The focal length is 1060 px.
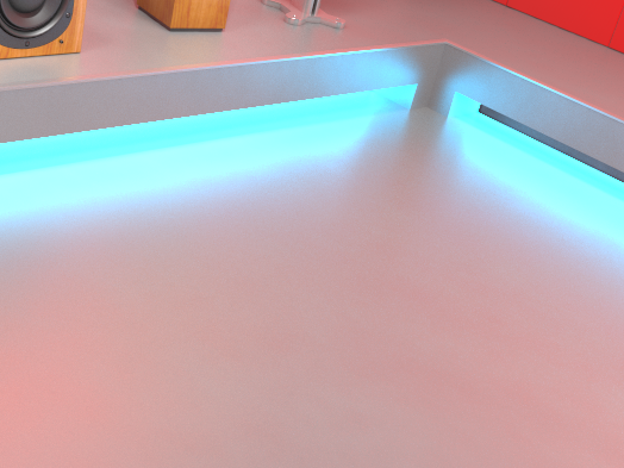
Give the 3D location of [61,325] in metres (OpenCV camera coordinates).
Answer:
(-0.52, 0.19, 2.17)

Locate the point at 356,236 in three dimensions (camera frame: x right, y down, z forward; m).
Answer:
(0.12, 0.01, 2.88)

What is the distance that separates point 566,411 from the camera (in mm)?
2338

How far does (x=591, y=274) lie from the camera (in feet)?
9.87

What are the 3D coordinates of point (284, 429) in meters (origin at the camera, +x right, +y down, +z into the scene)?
(-0.05, 0.38, 2.04)

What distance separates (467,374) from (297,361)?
1.30 ft

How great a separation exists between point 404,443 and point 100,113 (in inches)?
51.5

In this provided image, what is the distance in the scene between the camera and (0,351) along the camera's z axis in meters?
2.04

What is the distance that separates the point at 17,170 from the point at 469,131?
5.72 feet

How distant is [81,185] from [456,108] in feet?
5.50

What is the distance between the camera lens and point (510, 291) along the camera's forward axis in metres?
2.80

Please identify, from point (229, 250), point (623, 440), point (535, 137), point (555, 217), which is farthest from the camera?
point (535, 137)

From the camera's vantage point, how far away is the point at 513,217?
325 cm

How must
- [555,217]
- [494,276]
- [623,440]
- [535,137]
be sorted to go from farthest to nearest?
[535,137] > [555,217] > [494,276] > [623,440]

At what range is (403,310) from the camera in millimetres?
2576

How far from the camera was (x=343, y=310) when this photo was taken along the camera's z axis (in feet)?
8.23

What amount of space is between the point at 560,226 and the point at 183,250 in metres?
1.26

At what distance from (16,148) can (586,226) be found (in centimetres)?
172

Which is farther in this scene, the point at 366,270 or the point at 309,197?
the point at 309,197

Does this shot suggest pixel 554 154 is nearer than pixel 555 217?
No

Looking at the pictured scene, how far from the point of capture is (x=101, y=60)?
2.93 meters

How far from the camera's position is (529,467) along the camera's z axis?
2.12m

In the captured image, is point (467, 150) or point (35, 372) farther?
point (467, 150)
